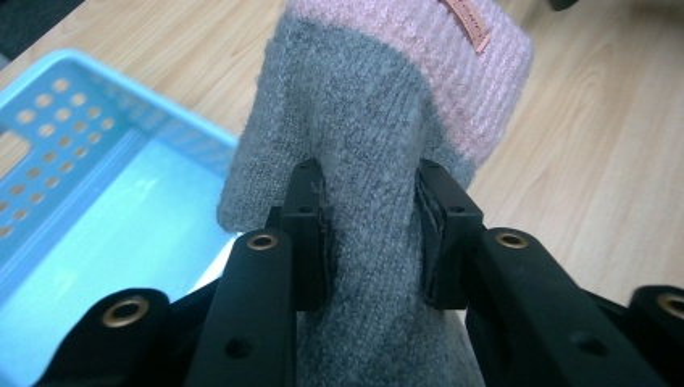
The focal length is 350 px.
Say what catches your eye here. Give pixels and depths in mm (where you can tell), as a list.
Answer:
- grey knitted sock [363,152]: 97 mm
- pink label [468,20]

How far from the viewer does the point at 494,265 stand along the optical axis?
0.068 meters

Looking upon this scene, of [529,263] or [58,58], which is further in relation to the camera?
[58,58]

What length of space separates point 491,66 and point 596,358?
0.105 meters

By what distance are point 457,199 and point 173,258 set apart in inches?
9.53

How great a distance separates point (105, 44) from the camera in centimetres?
35.0

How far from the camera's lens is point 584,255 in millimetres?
257

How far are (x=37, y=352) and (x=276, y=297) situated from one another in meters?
0.285

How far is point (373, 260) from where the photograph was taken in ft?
0.288

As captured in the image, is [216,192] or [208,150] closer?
[208,150]

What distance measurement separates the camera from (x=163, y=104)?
8.64 inches

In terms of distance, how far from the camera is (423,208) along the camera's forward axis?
0.301 ft

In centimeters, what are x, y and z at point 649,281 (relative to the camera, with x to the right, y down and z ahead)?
(22.0, 6.3, 25.0)

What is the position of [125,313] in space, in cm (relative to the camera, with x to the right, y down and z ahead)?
(-3.8, 2.1, 6.1)

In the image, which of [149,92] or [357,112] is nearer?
[357,112]

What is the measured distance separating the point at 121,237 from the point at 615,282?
0.370 meters

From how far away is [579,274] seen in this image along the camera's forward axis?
0.828 ft

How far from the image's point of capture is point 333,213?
0.312 feet
